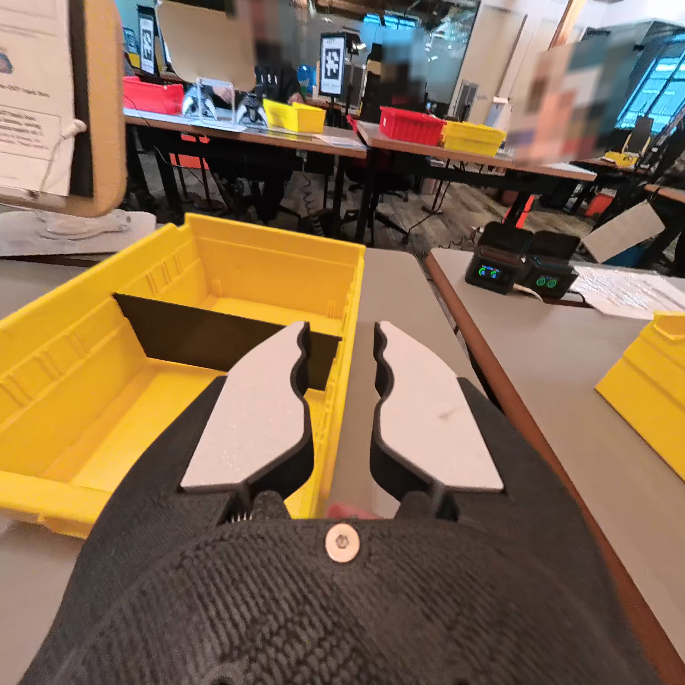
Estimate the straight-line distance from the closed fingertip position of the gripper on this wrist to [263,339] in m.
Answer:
0.136

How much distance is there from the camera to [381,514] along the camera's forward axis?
8.57 inches

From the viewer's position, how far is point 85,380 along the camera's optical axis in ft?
0.748

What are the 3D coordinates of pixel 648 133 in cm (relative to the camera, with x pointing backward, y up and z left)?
(-376.5, 274.1, -400.3)

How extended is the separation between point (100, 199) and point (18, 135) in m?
0.090

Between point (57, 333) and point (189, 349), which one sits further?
point (189, 349)

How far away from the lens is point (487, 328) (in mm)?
399

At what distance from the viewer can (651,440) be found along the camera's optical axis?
28.2 cm

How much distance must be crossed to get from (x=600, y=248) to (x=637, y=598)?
3216 millimetres

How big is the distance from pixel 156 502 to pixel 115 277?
0.846ft

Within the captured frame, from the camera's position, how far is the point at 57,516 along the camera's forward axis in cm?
14.8

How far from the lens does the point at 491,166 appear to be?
1573 millimetres

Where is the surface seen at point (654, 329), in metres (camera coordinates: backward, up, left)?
(-0.272, 0.012, -0.296)

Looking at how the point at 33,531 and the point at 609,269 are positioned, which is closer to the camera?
the point at 33,531

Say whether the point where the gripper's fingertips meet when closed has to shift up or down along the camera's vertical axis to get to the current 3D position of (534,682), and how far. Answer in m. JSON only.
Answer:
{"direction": "down", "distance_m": 0.052}

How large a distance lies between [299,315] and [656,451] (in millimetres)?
402

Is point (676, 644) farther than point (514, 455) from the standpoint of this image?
Yes

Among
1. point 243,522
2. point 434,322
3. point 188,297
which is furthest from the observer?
point 434,322

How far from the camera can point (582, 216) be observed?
13.764 feet

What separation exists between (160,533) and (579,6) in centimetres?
751.7

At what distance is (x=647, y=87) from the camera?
181.56 inches

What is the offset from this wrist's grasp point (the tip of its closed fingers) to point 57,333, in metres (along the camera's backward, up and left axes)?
(-0.060, -0.001, 0.202)

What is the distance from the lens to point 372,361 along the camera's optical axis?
0.343 metres

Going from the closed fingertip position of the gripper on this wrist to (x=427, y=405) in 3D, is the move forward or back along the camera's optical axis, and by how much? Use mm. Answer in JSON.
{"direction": "back", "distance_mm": 62}

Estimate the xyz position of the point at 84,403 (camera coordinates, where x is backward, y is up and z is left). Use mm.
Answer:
(-229, -49, 206)

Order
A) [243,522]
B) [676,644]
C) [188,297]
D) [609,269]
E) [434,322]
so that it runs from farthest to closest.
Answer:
1. [609,269]
2. [434,322]
3. [188,297]
4. [676,644]
5. [243,522]

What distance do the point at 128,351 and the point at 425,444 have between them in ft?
0.965
